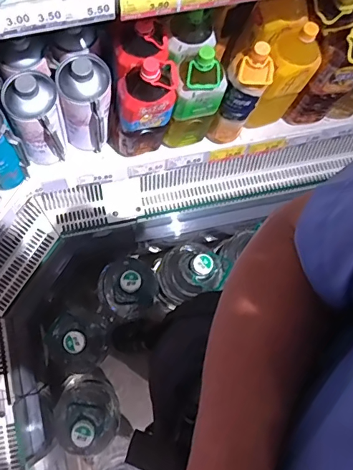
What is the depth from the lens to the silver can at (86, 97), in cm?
91.2
